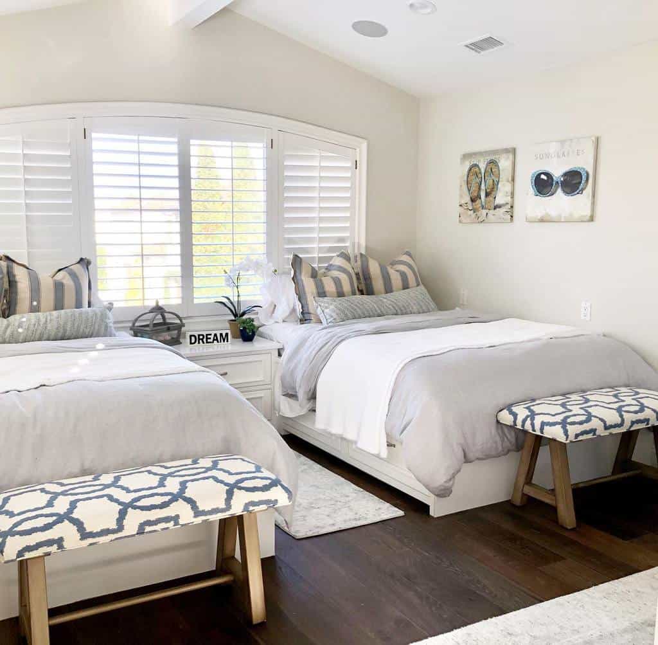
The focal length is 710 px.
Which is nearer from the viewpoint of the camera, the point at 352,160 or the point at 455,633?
the point at 455,633

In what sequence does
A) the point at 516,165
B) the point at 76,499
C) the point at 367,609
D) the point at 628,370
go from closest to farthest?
1. the point at 76,499
2. the point at 367,609
3. the point at 628,370
4. the point at 516,165

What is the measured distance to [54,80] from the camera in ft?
12.6

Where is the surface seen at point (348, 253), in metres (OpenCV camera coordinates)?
(0.13, -0.47, 4.76)

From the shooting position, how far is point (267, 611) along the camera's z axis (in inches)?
90.6

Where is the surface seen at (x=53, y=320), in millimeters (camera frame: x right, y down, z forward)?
(-1289, -9, 3311)

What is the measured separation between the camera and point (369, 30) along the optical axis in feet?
13.5

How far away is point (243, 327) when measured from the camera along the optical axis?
13.8 ft

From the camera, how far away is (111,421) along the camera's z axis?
7.64ft

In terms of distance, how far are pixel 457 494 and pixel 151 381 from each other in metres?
1.43

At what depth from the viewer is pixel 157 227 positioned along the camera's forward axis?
4227mm

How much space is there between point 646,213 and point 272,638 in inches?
108

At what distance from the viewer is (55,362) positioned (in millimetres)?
2789

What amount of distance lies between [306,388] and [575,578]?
164 cm

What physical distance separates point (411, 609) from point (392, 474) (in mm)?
1021

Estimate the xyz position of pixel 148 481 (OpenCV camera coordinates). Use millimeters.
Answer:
(-527, 466, 2066)

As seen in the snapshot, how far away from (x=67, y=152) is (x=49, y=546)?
2755mm

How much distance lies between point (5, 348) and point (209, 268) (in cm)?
161

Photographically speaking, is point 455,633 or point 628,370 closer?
point 455,633

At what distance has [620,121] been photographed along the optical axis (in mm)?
3691

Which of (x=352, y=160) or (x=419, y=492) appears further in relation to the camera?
(x=352, y=160)

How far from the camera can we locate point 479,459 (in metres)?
3.03

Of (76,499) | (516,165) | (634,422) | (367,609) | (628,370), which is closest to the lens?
(76,499)
